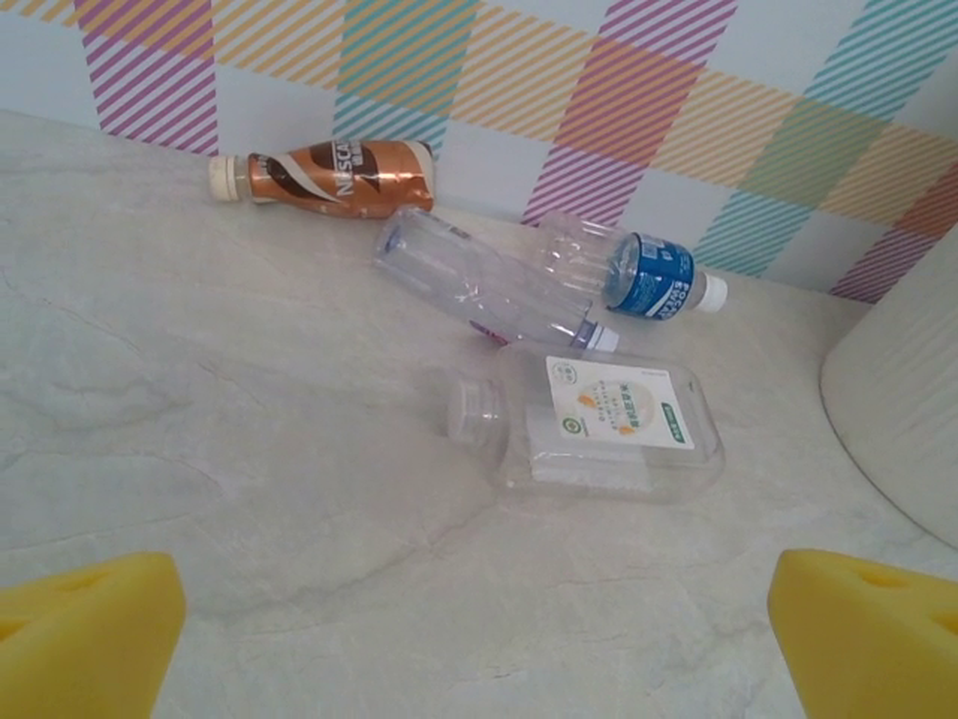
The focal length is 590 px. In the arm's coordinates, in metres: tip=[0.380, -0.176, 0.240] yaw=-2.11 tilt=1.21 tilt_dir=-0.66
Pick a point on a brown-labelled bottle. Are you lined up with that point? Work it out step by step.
Brown-labelled bottle: pixel (321, 176)
Spot straight below the gripper: below the picture
Gap right in the picture ≈ -0.064 m
Gap up in the picture ≈ 0.351 m
Picture right, in the arm's axes = (cos(yaw), sin(yaw)) = (cos(-2.11), sin(-2.11)) = (-0.513, -0.858)
Picture up, in the arm's axes = (-sin(yaw), cos(yaw)) = (0.858, -0.513)
Move = gap right × picture right + gap up × picture up = -0.064 × (-0.513, -0.858) + 0.351 × (0.858, -0.513) = (0.334, -0.125) m
Target = tip + move = (0.380, -0.176) + (0.334, -0.125) = (0.714, -0.301) m
Distance to move = √(0.334² + (-0.125)²) = 0.357 m
Lined up (within 0.02 m)? 0.357 ≥ 0.02, so no
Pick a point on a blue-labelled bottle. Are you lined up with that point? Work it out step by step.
Blue-labelled bottle: pixel (636, 274)
Spot straight below the gripper: below the picture
Gap right in the picture ≈ 0.178 m
Gap up in the picture ≈ 0.309 m
Picture right, in the arm's axes = (cos(yaw), sin(yaw)) = (cos(-2.11), sin(-2.11)) = (-0.513, -0.858)
Picture up, in the arm's axes = (-sin(yaw), cos(yaw)) = (0.858, -0.513)
Move = gap right × picture right + gap up × picture up = 0.178 × (-0.513, -0.858) + 0.309 × (0.858, -0.513) = (0.174, -0.311) m
Target = tip + move = (0.380, -0.176) + (0.174, -0.311) = (0.554, -0.487) m
Distance to move = √(0.174² + (-0.311)²) = 0.356 m
Lined up (within 0.02 m)? 0.356 ≥ 0.02, so no
